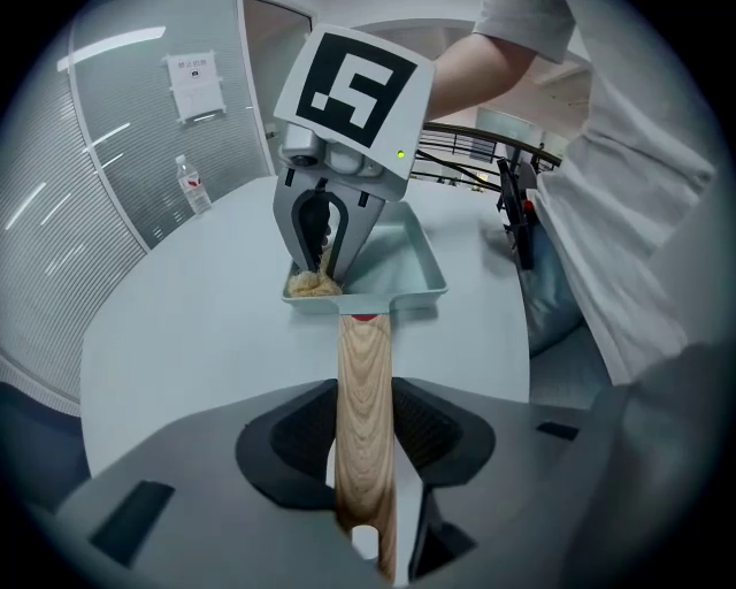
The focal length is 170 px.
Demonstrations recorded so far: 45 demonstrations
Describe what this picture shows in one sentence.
Above a white table, one gripper holds the wooden handle of a pale rectangular pan while another gripper with a black-and-white marker reaches into it near a lumpy tan item.
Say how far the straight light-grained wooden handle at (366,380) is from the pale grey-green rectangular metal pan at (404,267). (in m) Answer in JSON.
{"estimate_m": 0.153}
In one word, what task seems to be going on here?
Cooking
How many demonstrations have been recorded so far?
So far, 45 demonstrations have been recorded.
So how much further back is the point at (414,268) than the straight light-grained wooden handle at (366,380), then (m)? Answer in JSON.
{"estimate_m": 0.109}
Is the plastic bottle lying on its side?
No, it's standing upright.
